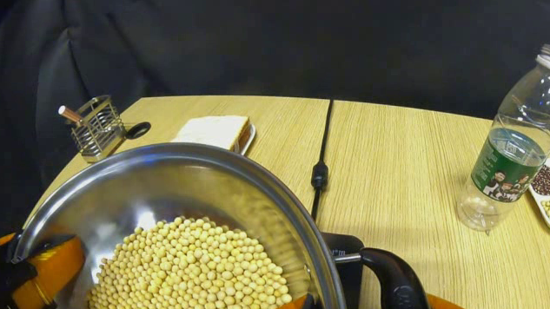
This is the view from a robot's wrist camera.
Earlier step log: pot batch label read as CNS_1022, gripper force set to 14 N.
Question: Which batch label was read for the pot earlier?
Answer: CNS_1022

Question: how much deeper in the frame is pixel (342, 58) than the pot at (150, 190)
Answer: 234mm

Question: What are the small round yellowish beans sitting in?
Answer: They are in a shiny metal pot.

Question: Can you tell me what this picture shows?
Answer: A metal pot of pale yellow beans is in front of a light wood tabletop holding a wire holder, slices of bread and a clear plastic bottle, with a dark cloth backdrop behind.

